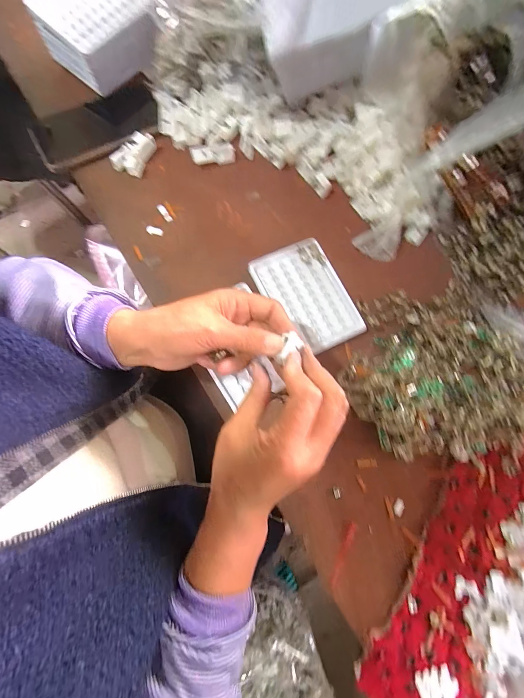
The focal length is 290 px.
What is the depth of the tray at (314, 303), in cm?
35.9
